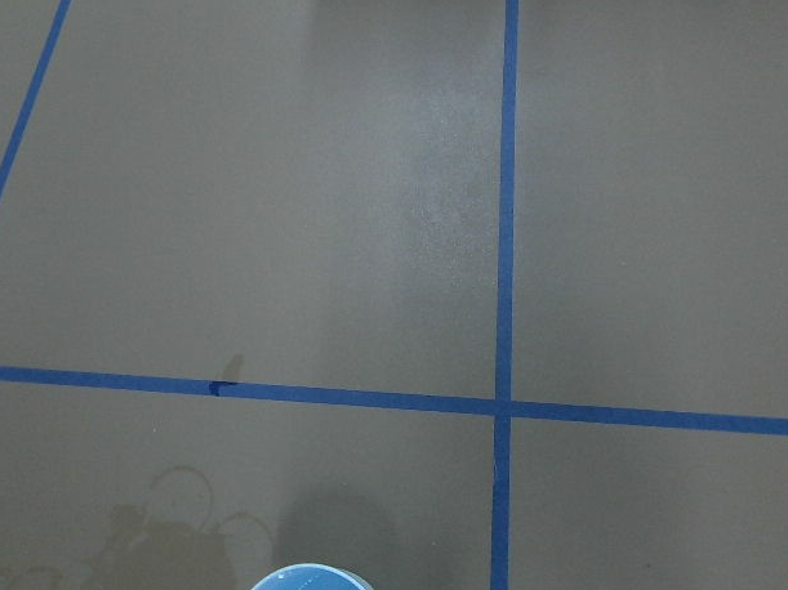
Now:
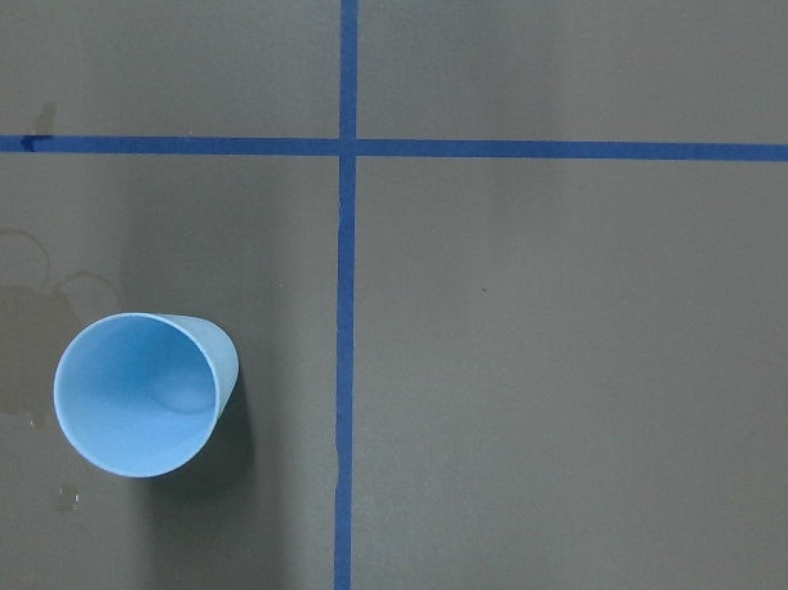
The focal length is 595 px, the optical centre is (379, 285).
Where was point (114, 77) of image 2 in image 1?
[297, 336]
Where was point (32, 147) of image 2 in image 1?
[217, 392]
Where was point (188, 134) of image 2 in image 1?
[357, 388]
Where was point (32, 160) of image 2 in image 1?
[215, 403]
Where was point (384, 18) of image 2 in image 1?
[536, 298]
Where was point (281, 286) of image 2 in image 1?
[434, 544]
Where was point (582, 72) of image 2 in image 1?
[724, 351]
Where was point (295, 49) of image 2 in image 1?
[457, 320]
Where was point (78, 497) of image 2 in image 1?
out of view
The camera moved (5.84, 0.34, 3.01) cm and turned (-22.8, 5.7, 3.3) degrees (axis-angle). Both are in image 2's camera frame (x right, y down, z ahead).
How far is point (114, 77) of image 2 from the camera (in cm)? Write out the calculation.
Match in image 1: (297, 336)
Lens distortion: small
Corrected for the turn = (297, 336) rotated by (22.8, -5.7, -3.3) degrees = (226, 98)
Shift in x = 226 - 114 = 112 px
Pixels from centre = 226 - 379 = -153 px
Depth = (focal length * move right - pixels from centre * move ahead) / shift = (595 * 5.84 - (-153) * 3.01) / 112 = (3474.8 - (-460.53)) / 112 = 3935.33 / 112 = 35.1 cm
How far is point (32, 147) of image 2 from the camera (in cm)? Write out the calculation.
Match in image 1: (217, 392)
Lens distortion: small
Corrected for the turn = (217, 392) rotated by (22.8, -5.7, -3.3) degrees = (149, 163)
Shift in x = 149 - 32 = 117 px
Pixels from centre = 149 - 379 = -230 px
Depth = (focal length * move right - pixels from centre * move ahead) / shift = (595 * 5.84 - (-230) * 3.01) / 117 = (3474.8 - (-692.3)) / 117 = 4167.1 / 117 = 35.6 cm
